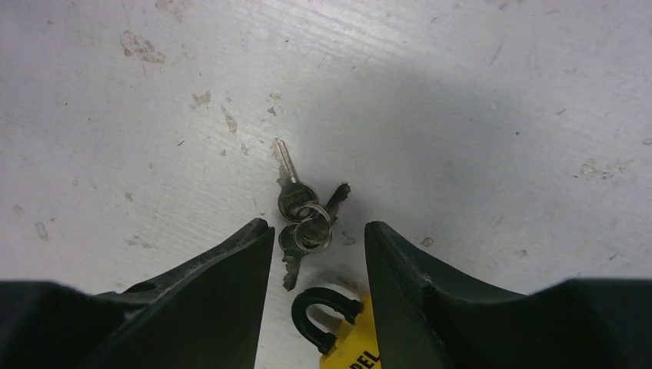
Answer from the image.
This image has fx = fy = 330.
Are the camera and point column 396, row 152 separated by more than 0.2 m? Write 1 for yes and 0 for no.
0
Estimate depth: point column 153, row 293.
approx. 0.066 m
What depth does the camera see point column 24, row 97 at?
approx. 0.164 m
